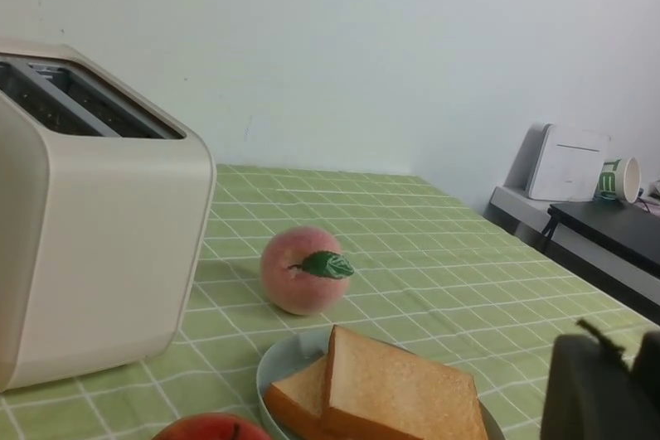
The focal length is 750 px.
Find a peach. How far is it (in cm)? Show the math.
Location: (307, 269)
Edge pixels: (283, 231), (324, 309)
Apparent size = √((324 - 283)² + (309 - 231)²) = 88 px
Real size ≈ 7.5 cm
Depth = focal length × real size / apparent size = 750 × 7.5 / 88 = 63.9 cm
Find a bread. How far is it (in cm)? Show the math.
Location: (399, 398)
Edge pixels: (326, 376), (486, 432)
Apparent size = √((486 - 326)² + (432 - 376)²) = 170 px
Real size ≈ 11.8 cm
Depth = focal length × real size / apparent size = 750 × 11.8 / 170 = 52.1 cm
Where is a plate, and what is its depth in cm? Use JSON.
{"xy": [299, 350], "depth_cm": 58.0}
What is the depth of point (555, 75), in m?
1.377
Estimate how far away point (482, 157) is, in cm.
135.1
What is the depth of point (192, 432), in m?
0.366
